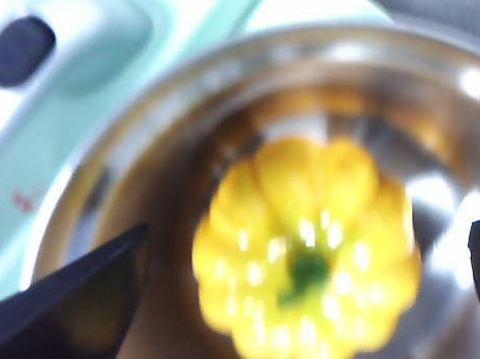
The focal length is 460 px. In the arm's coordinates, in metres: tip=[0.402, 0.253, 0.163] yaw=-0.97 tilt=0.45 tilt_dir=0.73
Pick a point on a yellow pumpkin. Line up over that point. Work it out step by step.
Yellow pumpkin: pixel (307, 251)
Spot straight below the gripper: (315, 226)
Gap right in the image: about -0.002 m
Gap up in the image: about -0.007 m
Image right, in the arm's axes = (cos(yaw), sin(yaw)) = (cos(-0.97), sin(-0.97)) = (0.565, -0.825)
Image up, in the arm's axes = (-sin(yaw), cos(yaw)) = (0.825, 0.565)
Move = gap right * image right + gap up * image up = -0.002 * (0.565, -0.825) + (-0.007) * (0.825, 0.565) = (-0.007, -0.002) m
Target = tip + move = (0.402, 0.253) + (-0.007, -0.002) = (0.395, 0.251) m
Distance to move = sqrt((-0.007)^2 + (-0.002)^2) = 0.007 m
Lined up before moving (within 0.02 m)? 0.007 < 0.02, so yes
